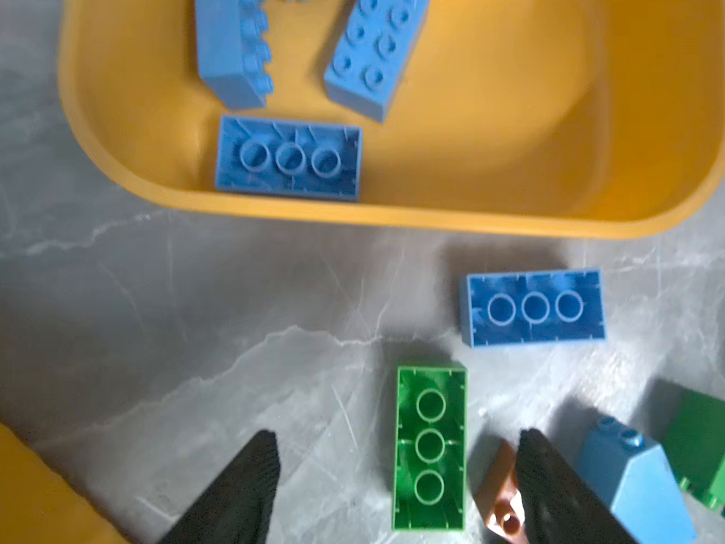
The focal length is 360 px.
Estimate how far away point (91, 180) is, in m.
0.184
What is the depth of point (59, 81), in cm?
12.3
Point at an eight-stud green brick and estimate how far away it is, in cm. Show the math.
Position in the image: (431, 388)
Edges: (395, 447), (464, 449)
Apparent span = √((464 - 395)² + (449 - 447)²) = 69 px
Real span ≈ 3.1 cm
Depth = focal length · real span / apparent span = 360 · 3.1 / 69 = 16.2 cm
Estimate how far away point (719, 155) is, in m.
0.132
